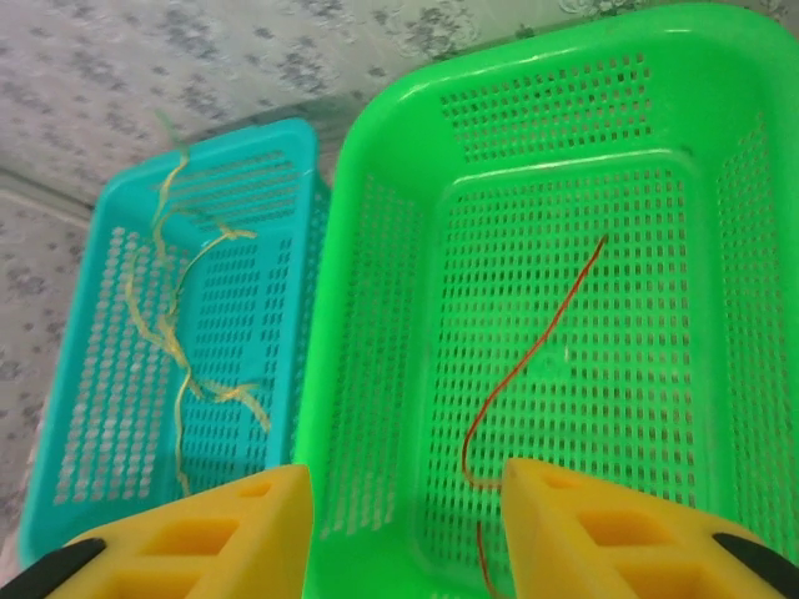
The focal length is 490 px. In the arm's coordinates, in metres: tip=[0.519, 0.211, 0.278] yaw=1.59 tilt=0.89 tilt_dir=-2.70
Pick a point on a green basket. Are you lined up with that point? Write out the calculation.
Green basket: at (642, 127)
Spot straight below the gripper: (589, 474)
Gap right in the image ≈ 0.069 m
Gap up in the image ≈ 0.215 m
Image right, in the arm's axes = (cos(yaw), sin(yaw)) = (cos(1.59), sin(1.59)) = (-0.019, 1.000)
Image up, in the arm's axes = (-sin(yaw), cos(yaw)) = (-1.000, -0.019)
Move = gap right * image right + gap up * image up = 0.069 * (-0.019, 1.000) + 0.215 * (-1.000, -0.019) = (-0.216, 0.065) m
Goal = tip + move = (0.519, 0.211) + (-0.216, 0.065) = (0.303, 0.276) m
Distance to move = sqrt((-0.216)^2 + 0.065^2) = 0.226 m
Lined up (within 0.02 m)? 0.226 >= 0.02, so no
